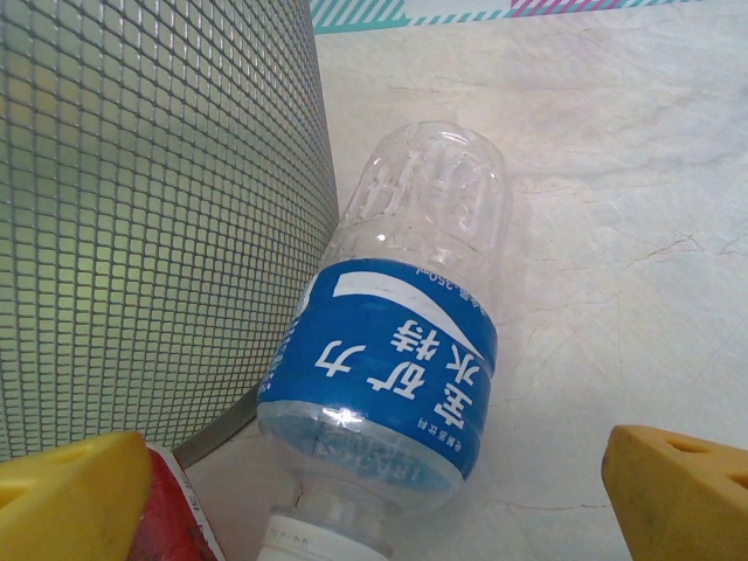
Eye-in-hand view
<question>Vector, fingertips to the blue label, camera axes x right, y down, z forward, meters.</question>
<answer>(0.003, -0.020, 0.019)</answer>
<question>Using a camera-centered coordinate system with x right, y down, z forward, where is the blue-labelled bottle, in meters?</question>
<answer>(0.002, 0.025, 0.106)</answer>
